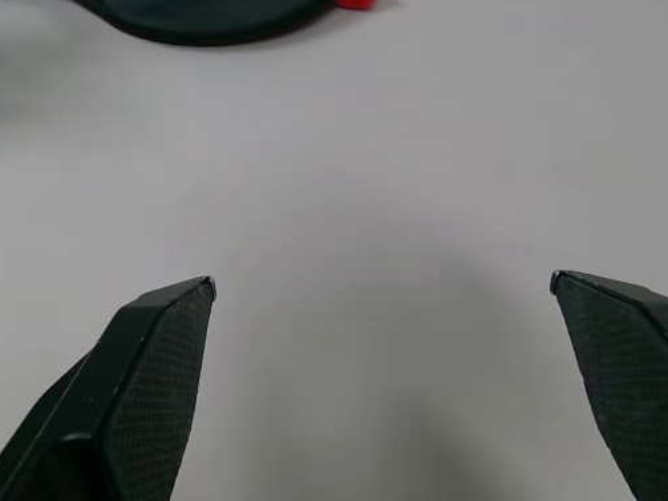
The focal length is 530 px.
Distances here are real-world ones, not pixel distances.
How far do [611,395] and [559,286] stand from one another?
26mm

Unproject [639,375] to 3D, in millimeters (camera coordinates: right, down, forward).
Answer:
(44, 18, 76)

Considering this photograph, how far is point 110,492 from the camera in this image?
6.1 centimetres

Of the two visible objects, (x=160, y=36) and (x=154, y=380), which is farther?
(x=160, y=36)

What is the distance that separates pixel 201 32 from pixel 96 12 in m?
0.074

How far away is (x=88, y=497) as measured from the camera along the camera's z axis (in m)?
0.061

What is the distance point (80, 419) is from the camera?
0.060 metres

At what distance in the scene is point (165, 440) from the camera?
7.6 centimetres

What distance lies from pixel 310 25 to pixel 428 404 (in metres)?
0.236

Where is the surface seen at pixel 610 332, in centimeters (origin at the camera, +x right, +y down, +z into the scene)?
(4.4, 1.3, 8.4)

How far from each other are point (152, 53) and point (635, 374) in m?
0.285

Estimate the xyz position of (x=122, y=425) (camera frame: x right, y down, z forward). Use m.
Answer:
(-0.026, 0.021, 0.063)

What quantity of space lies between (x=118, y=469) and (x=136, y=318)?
22mm

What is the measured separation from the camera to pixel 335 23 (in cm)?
30.1

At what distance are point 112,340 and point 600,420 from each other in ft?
0.256

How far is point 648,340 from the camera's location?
0.074 m

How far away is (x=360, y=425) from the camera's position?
139 mm

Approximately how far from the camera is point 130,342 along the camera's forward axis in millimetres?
71

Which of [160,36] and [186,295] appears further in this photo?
[160,36]

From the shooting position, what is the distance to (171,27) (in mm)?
289
